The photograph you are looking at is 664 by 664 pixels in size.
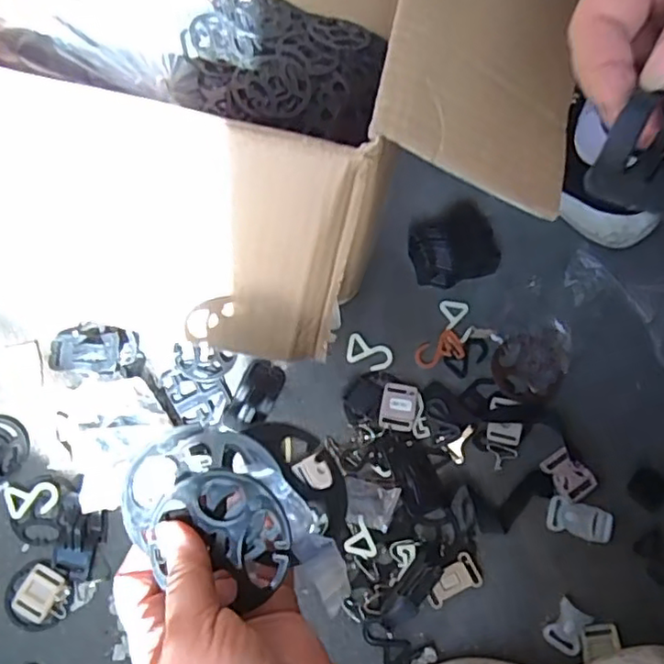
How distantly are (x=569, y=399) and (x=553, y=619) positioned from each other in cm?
19.6

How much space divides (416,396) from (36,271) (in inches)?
12.83

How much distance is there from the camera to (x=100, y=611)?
1.624 ft

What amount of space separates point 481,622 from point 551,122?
0.39m

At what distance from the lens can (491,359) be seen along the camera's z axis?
1.935 ft

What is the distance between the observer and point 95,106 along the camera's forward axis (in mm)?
374

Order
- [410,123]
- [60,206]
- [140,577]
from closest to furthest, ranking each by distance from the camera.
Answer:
[140,577]
[410,123]
[60,206]

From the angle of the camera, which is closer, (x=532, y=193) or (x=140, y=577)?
(x=140, y=577)

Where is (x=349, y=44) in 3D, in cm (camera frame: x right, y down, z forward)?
(1.6, -26.4, 62.1)

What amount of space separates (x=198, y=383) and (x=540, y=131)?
0.34 metres

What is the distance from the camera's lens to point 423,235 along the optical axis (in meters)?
0.59

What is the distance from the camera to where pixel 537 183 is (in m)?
0.41

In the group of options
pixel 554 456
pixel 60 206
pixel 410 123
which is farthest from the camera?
pixel 554 456

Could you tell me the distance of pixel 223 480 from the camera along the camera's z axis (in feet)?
0.88

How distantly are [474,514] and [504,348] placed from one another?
15.8 cm

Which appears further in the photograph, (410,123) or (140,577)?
(410,123)

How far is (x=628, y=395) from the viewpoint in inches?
22.91

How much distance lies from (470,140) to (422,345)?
0.23 metres

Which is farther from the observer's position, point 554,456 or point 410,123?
point 554,456

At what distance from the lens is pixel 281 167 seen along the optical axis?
36.4 centimetres

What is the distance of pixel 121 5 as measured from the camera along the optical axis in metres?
0.64

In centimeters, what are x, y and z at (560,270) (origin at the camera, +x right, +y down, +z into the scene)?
(22.0, -5.5, 61.8)

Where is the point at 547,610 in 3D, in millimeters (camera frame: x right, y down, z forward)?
(184, 239, 513)
